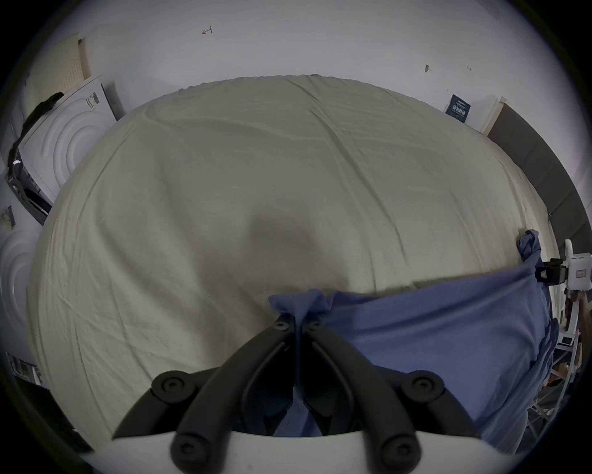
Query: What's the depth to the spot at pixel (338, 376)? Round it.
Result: 2 inches.
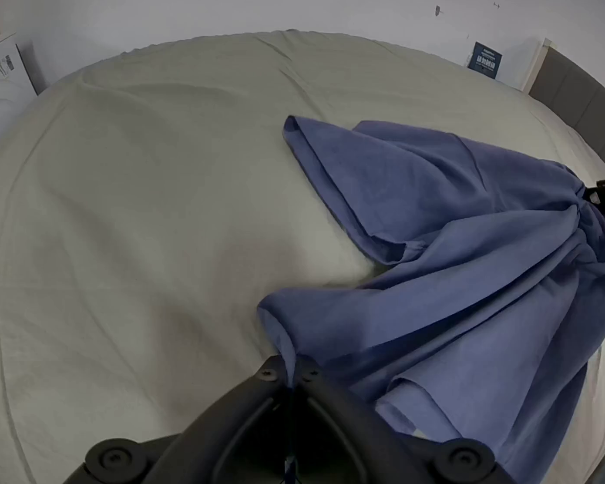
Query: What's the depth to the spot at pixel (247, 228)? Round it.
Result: 6 inches.
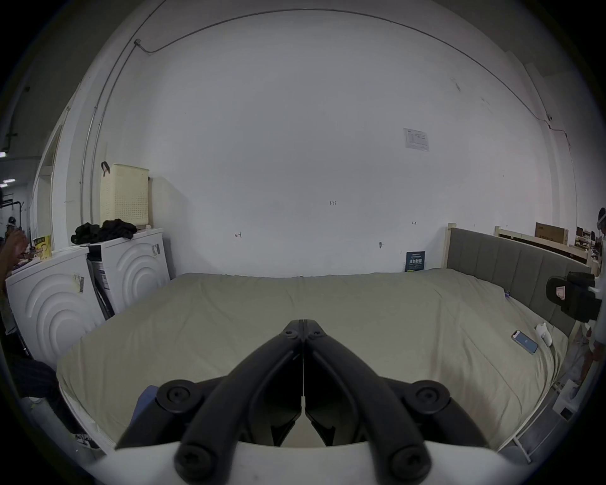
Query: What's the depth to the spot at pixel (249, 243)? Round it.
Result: 46 inches.
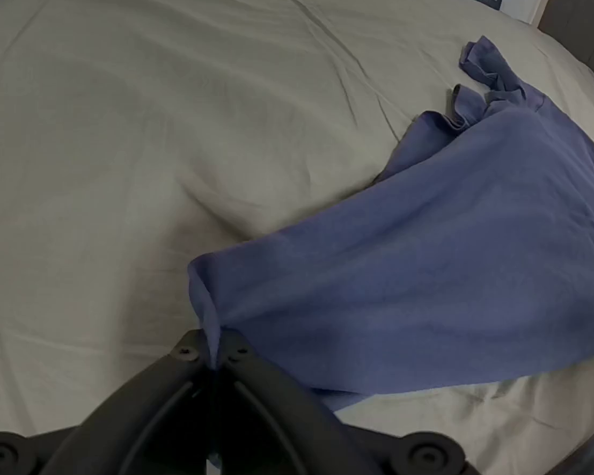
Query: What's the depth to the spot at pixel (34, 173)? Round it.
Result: 6 inches.
